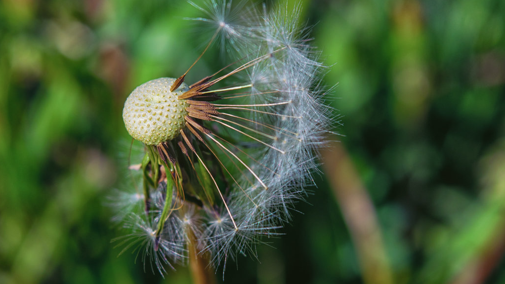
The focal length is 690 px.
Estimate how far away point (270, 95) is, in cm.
12.1
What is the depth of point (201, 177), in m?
0.102
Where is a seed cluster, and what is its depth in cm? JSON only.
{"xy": [155, 111], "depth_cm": 9.4}
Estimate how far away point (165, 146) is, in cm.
9.7
